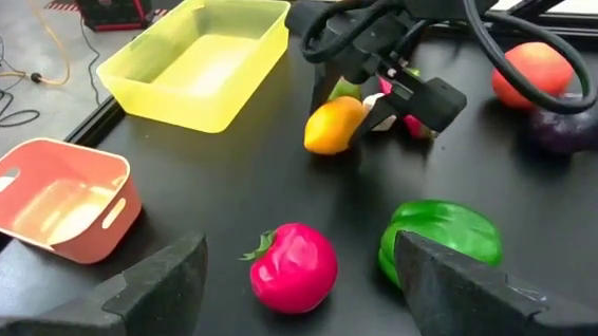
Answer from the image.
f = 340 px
(1) Would pulling the green pepper seen at column 448, row 223 to the left bring it closer to the centre of the photo?
Options: no | yes
Solution: yes
(2) If you traced a finger across the picture starting from its right side, would it hit the red fruit seen at column 295, row 266 after the green pepper seen at column 448, row 223?
Options: yes | no
Solution: yes
